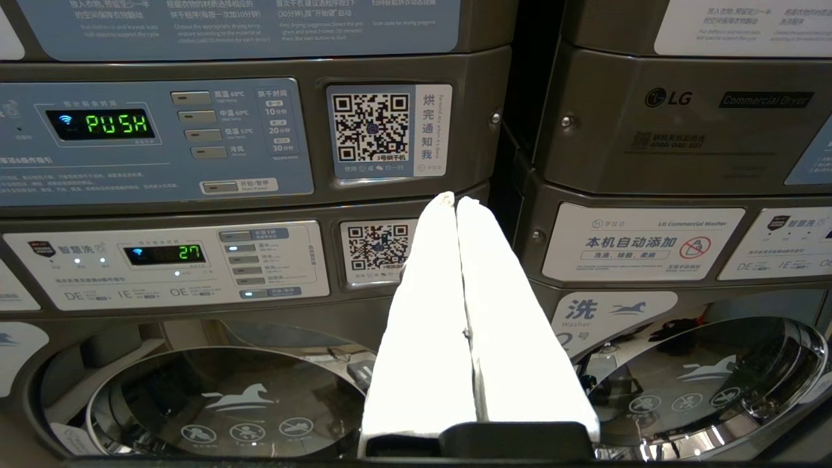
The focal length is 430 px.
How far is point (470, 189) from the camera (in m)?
0.43
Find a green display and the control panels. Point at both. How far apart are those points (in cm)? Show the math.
Green display: pixel (117, 123), depth ≈ 32.6 cm
Control panels: pixel (156, 139), depth ≈ 33.4 cm
Gap in the image plane ≈ 2.7 cm
Depth gap = 33.4 - 32.6 = 0.8 cm
Distance = sqrt(gap in the image plane^2 + depth gap^2) = sqrt(2.7^2 + 0.8^2) = 2.8 cm
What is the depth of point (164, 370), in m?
0.58
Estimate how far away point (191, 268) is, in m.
0.43
